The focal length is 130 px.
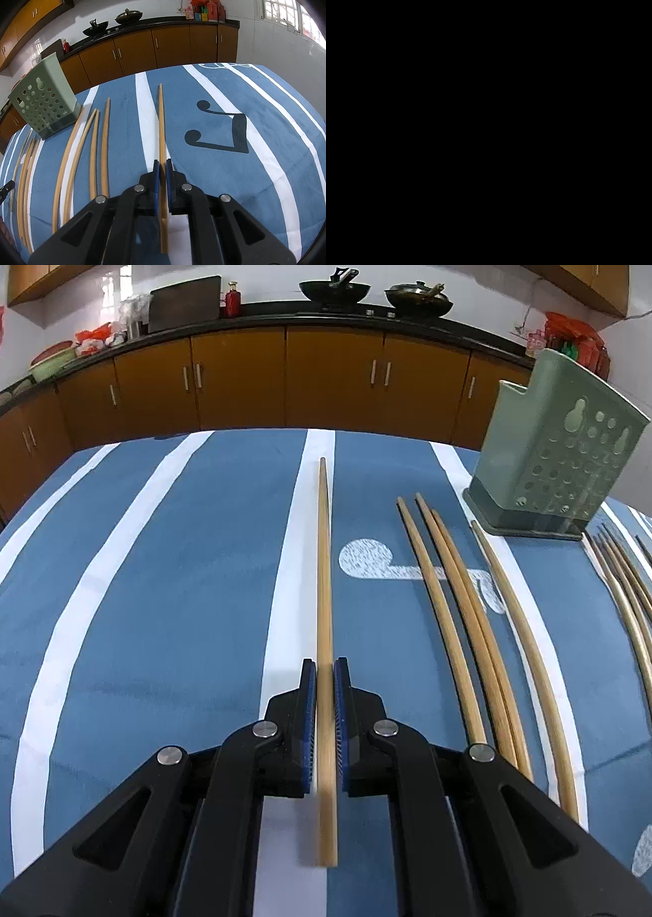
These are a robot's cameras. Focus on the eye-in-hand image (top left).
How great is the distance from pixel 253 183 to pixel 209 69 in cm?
29.0

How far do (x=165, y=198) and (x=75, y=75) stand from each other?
143.4 centimetres

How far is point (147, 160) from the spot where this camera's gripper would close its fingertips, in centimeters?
2.0

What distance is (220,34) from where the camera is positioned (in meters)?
1.036

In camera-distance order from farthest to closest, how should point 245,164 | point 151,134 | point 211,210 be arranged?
point 151,134
point 245,164
point 211,210

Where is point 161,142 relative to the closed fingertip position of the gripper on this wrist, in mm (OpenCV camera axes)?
(-3, -25, 19)

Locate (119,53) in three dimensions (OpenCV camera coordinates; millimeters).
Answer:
(-423, -782, 1007)

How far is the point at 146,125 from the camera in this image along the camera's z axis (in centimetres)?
17.3

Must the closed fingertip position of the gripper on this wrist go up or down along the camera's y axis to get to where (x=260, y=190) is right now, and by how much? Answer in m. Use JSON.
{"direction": "down", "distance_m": 0.025}

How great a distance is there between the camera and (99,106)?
0.225m

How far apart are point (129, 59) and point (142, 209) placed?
1332 mm

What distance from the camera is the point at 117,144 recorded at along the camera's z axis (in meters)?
0.158

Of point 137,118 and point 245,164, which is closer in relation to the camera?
point 245,164

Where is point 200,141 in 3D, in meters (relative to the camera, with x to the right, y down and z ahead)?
(0.046, 0.010, 0.145)

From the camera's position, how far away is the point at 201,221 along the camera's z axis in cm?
4.8

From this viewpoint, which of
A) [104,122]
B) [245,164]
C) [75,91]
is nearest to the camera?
[245,164]

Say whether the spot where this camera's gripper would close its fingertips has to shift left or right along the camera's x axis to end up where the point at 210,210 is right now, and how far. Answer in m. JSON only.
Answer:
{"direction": "right", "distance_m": 0.029}

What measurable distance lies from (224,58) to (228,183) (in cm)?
177.0

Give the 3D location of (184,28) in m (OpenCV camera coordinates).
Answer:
(0.233, -1.084, 0.959)

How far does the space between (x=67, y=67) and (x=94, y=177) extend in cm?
138.0

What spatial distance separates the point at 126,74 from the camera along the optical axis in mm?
1196

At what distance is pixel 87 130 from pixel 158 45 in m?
1.250

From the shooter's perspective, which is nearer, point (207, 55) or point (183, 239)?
point (183, 239)

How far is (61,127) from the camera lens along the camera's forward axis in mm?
195

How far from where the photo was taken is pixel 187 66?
1.000 feet

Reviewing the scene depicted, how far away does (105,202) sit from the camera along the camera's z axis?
2.38 inches

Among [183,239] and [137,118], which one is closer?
[183,239]
